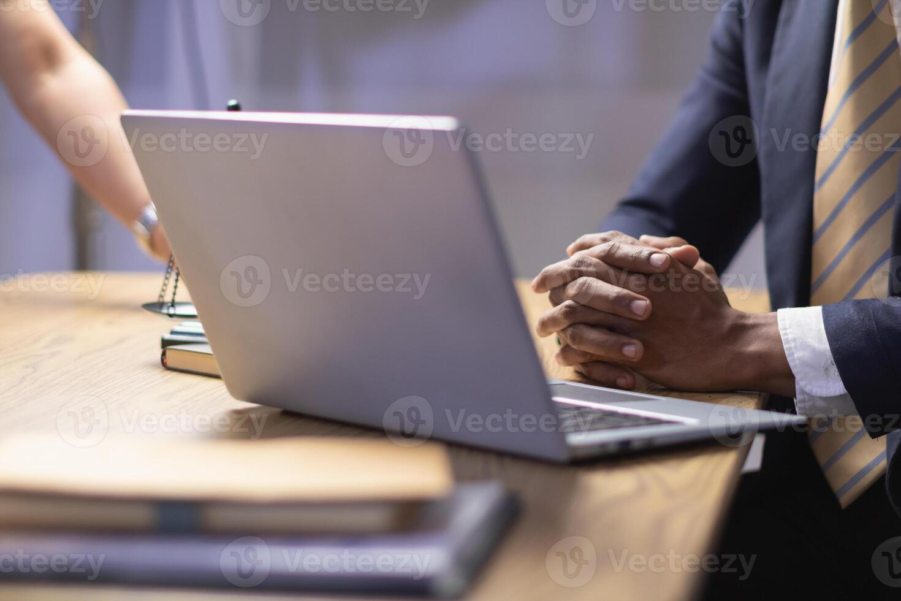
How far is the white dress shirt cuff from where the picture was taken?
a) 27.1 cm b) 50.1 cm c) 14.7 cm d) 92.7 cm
d
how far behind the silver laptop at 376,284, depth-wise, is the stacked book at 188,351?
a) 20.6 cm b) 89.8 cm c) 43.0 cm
a
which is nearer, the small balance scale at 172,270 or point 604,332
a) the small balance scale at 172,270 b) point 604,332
b
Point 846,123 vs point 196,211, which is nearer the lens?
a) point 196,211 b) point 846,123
a
